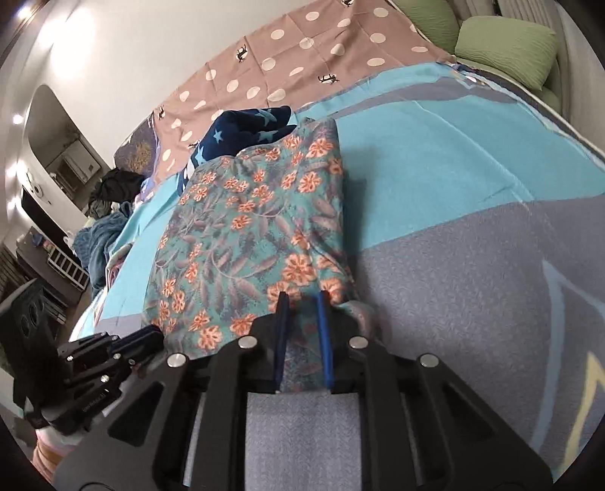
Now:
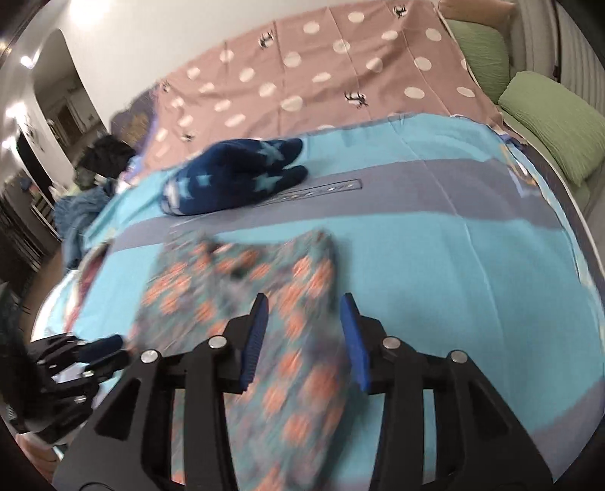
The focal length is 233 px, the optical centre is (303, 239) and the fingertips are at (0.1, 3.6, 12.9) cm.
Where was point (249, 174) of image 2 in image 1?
[252, 131]
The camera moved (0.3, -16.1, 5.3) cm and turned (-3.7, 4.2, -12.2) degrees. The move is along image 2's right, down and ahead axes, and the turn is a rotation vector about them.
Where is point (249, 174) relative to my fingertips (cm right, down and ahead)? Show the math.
In image 1: (252, 131)
Lens distortion: too large to triangulate
Depth: about 34.0 cm
Right of the camera: about -8.2 cm
Down from the camera: about -10.0 cm
From the fingertips = (right, down, depth) - fingertips = (-8.2, -10.0, 34.0) - (0.1, 3.6, 12.9) = (-8.3, -13.6, 21.1) cm
If I closed now, would that point be between the fingertips? no
